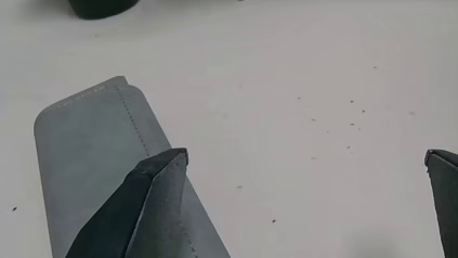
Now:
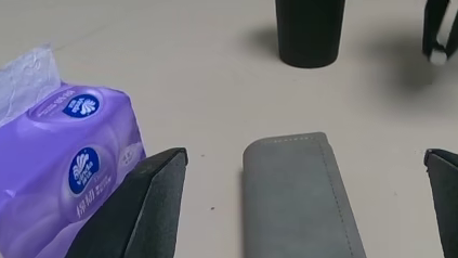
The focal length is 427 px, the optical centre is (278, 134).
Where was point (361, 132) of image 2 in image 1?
[176, 67]
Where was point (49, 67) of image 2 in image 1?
out of view
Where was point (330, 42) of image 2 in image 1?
out of view
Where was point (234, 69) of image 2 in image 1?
[19, 43]
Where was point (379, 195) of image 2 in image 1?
[206, 125]
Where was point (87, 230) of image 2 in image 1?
on the gripper
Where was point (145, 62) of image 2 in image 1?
out of view
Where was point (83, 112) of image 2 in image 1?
out of view
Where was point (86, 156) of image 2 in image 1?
out of view
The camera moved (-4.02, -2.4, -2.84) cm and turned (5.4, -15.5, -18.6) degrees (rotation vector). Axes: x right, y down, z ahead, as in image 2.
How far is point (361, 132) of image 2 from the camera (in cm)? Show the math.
Match in image 1: (176, 67)
Lens distortion: small
Corrected for the turn = (176, 67) rotated by (-5.4, 15.5, 18.6) degrees = (311, 99)
Shift in x = 311 - 361 = -50 px
Pixels from centre = 311 - 278 = 33 px
Depth = (focal length * move right - pixels from centre * move ahead) / shift = (427 * (-4.02) - 33 * (-2.84)) / (-50) = (-1716.54 - (-93.72)) / (-50) = -1622.82 / (-50) = 32.5 cm
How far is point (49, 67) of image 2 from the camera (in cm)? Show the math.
Match in image 1: out of view, so can't triangulate
Depth by eye ~ 26.1 cm
